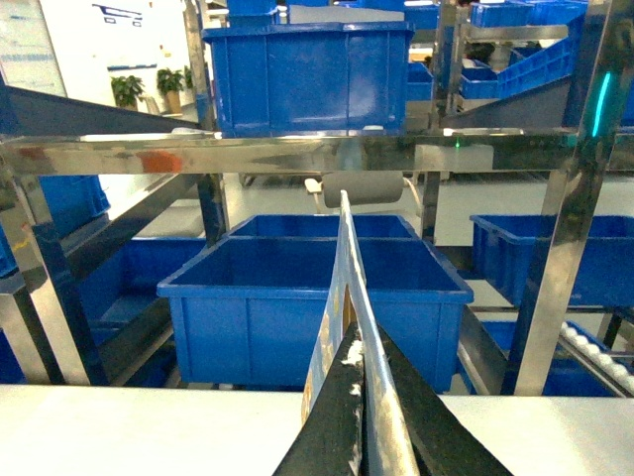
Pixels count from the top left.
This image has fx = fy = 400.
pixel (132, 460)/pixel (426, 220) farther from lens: pixel (426, 220)
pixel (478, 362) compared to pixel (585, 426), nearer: pixel (585, 426)
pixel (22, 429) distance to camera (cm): 50.3
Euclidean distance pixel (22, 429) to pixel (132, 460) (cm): 16.3
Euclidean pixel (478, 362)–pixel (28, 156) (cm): 73.4
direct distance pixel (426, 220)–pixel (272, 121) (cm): 61.5
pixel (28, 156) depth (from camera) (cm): 43.3
